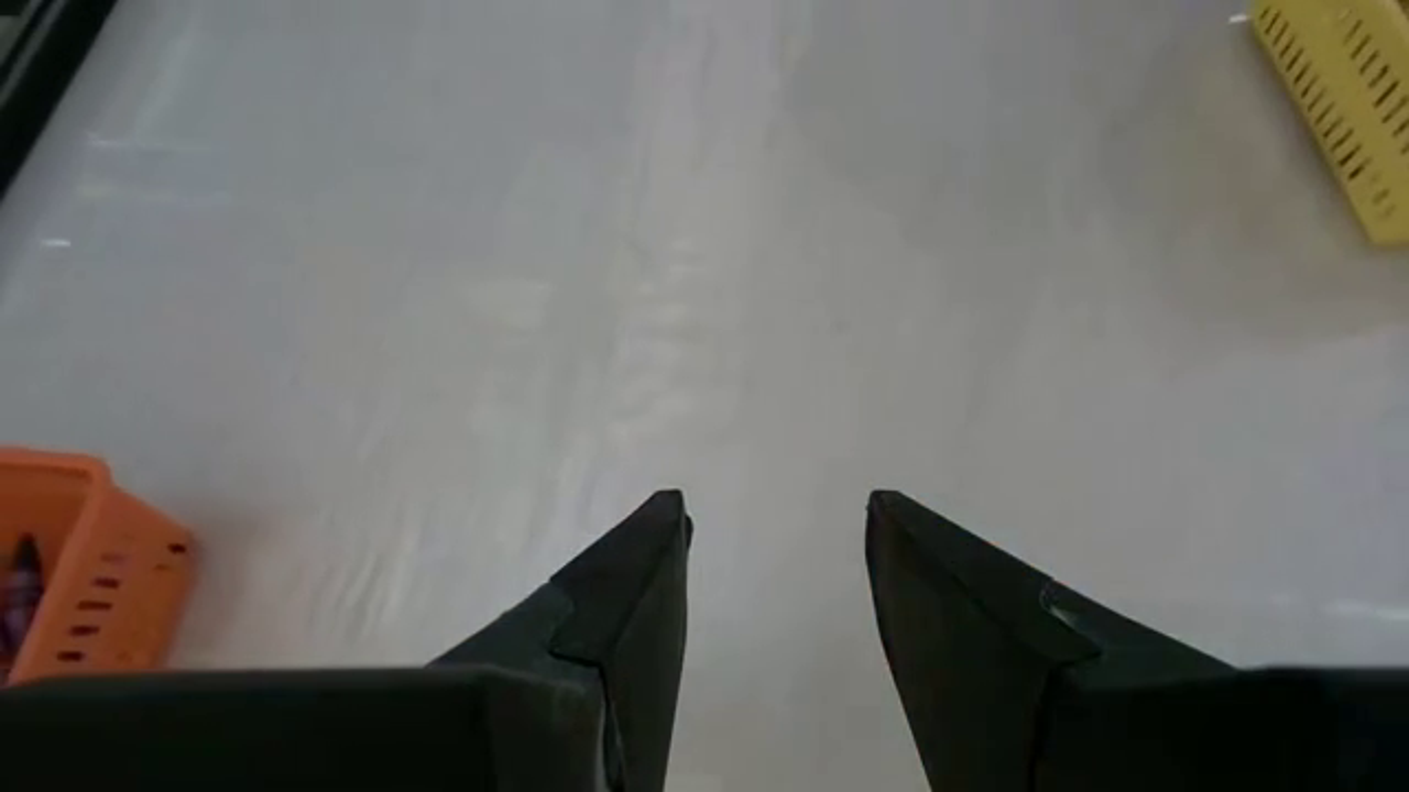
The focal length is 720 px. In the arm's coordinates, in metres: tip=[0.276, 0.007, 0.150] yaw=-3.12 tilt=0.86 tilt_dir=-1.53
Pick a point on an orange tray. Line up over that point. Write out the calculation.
Orange tray: at (80, 577)
Where the gripper would land: (755, 658)
Gap right in the picture ≈ -0.198 m
Gap up in the picture ≈ 0.019 m
Picture right, in the arm's axes = (cos(yaw), sin(yaw)) = (cos(-3.12), sin(-3.12)) = (-1.000, -0.022)
Picture up, in the arm's axes = (-sin(yaw), cos(yaw)) = (0.022, -1.000)
Move = gap right × picture right + gap up × picture up = -0.198 × (-1.000, -0.022) + 0.019 × (0.022, -1.000) = (0.198, -0.015) m
Target = tip + move = (0.276, 0.007) + (0.198, -0.015) = (0.474, -0.008) m
Length of the move = √(0.198² + (-0.015)²) = 0.199 m
Lined up to begin with (within 0.02 m)? 0.199 ≥ 0.02, so no
